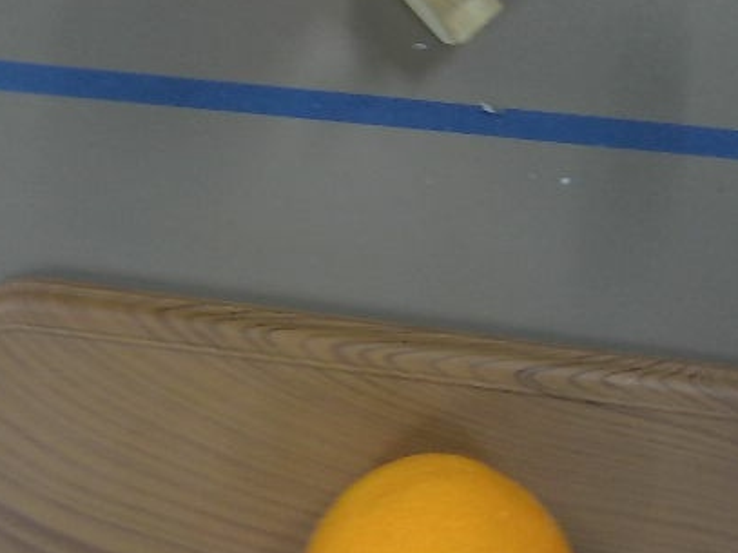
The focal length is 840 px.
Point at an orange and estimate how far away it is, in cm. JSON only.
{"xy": [436, 535], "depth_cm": 21.8}
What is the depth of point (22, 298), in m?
0.265
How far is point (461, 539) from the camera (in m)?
0.217
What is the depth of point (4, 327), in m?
0.262
